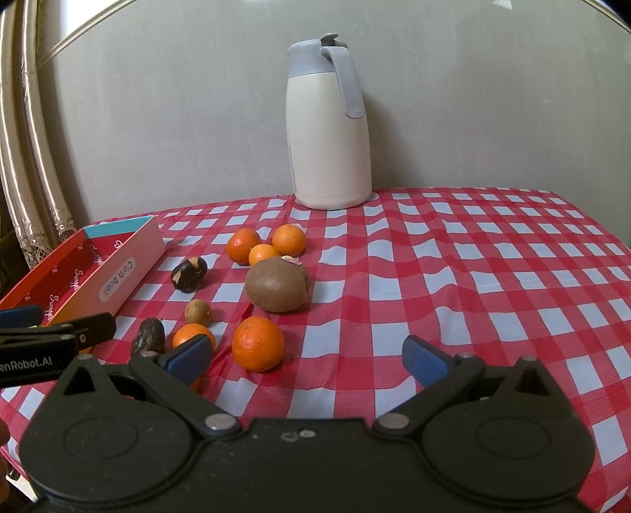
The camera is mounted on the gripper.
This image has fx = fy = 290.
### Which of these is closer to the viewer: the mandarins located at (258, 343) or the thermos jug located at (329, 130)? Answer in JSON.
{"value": "mandarins"}

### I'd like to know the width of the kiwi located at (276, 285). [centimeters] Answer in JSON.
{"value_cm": 5.8}

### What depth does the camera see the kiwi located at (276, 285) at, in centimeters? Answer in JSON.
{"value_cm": 24.2}

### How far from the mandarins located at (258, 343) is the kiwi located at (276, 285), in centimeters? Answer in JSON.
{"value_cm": 6.3}

